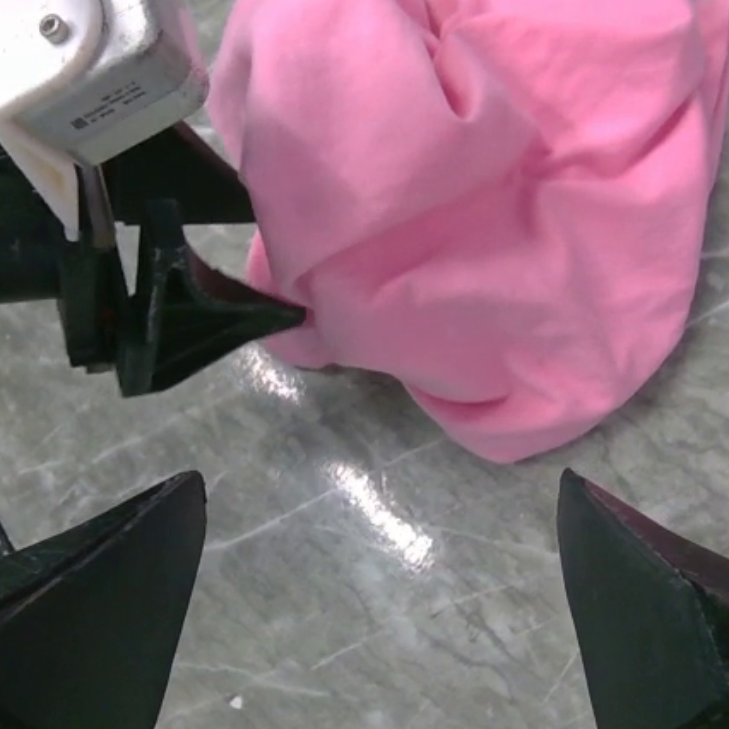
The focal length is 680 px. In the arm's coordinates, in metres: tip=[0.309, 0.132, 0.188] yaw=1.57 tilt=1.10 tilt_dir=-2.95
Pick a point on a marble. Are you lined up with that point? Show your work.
Marble: at (379, 664)
Going straight down, the gripper lands at: (535, 513)
Offset right in the image ≈ -0.079 m
Offset up in the image ≈ -0.072 m
Image right, in the arm's axes = (cos(yaw), sin(yaw)) = (cos(1.57), sin(1.57)) = (0.001, 1.000)
Image up, in the arm's axes = (-sin(yaw), cos(yaw)) = (-1.000, 0.001)
Move = offset right × image right + offset up × image up = -0.079 × (0.001, 1.000) + (-0.072) × (-1.000, 0.001) = (0.072, -0.079) m
Target = tip + move = (0.309, 0.132) + (0.072, -0.079) = (0.381, 0.053) m
Distance to move = √(0.072² + (-0.079)²) = 0.107 m
Lined up (within 0.02 m)? 0.107 ≥ 0.02, so no
